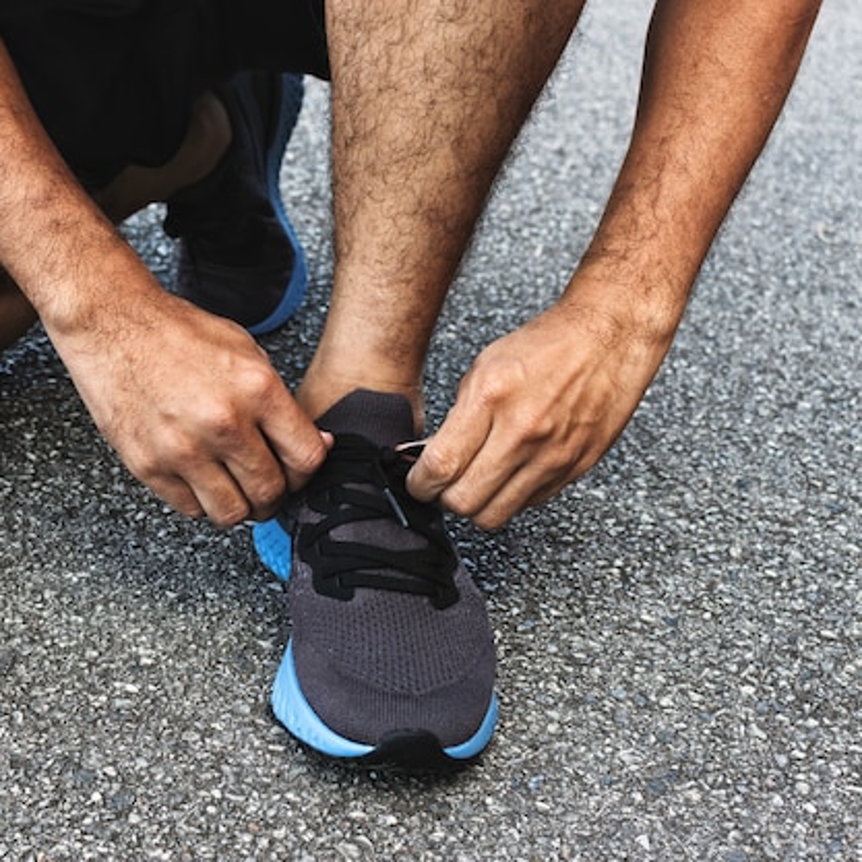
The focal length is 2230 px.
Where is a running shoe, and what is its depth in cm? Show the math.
Location: (379, 606)
Opposite edges: (342, 399), (408, 767)
Size in the image = sqrt((408 - 342)**2 + (767 - 399)**2) = 374 px
True size ~ 19.0 cm
Depth = focal length * true size / size in the image = 2230 * 19.0 / 374 = 113.3 cm
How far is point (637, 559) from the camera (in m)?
1.283
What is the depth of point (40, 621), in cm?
119.6
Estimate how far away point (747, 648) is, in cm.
121.7
